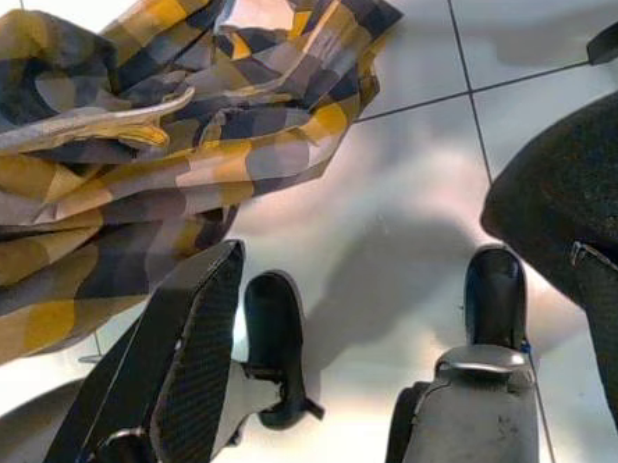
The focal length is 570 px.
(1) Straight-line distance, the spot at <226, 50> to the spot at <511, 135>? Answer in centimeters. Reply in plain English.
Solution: Somewhere around 36.4 centimetres.
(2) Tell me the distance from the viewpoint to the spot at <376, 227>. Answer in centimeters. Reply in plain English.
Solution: Its depth is about 67.9 centimetres.
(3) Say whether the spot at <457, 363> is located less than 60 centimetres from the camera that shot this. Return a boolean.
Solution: True
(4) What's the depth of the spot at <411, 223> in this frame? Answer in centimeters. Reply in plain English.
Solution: It's about 66.5 centimetres away.
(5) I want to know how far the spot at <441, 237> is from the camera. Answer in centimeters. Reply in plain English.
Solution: Depth: 65.5 centimetres.
